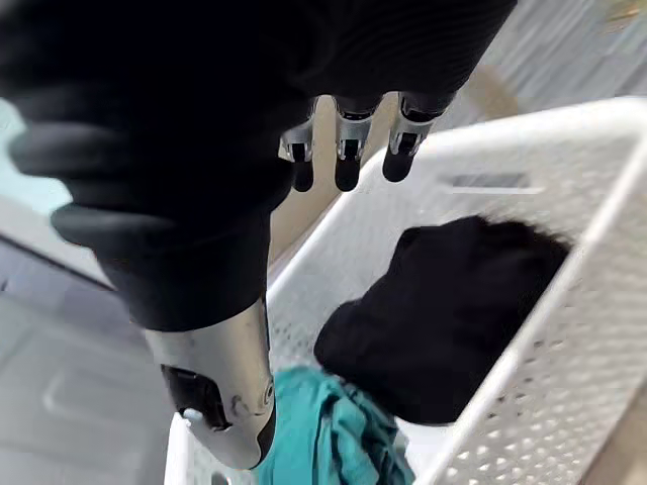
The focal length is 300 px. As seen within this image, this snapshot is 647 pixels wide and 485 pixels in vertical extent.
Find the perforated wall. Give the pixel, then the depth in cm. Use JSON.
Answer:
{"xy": [596, 333], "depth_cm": 16.1}

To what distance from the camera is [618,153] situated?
18.6cm

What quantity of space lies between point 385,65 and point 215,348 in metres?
0.076

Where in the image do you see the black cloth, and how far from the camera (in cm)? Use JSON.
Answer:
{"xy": [445, 313], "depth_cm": 25.5}

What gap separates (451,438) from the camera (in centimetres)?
13.6

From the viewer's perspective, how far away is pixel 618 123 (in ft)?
0.578

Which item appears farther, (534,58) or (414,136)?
(534,58)

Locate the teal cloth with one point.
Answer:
(324, 434)

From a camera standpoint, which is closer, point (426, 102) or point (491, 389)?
point (426, 102)

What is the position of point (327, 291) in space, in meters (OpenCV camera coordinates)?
(0.014, 0.044, 0.354)

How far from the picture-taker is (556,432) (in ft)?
0.533

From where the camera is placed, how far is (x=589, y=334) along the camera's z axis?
0.158 metres

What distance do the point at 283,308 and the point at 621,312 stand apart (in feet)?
0.873

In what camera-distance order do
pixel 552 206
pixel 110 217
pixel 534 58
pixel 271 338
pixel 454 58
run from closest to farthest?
1. pixel 110 217
2. pixel 454 58
3. pixel 552 206
4. pixel 271 338
5. pixel 534 58

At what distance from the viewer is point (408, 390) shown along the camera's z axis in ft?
0.799

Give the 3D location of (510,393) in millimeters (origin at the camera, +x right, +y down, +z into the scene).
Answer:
(92, 66, 142)

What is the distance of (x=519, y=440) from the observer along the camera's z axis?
0.494 feet

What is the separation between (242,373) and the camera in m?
0.078

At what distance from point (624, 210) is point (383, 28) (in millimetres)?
169

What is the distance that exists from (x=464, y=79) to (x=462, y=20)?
0.026 metres
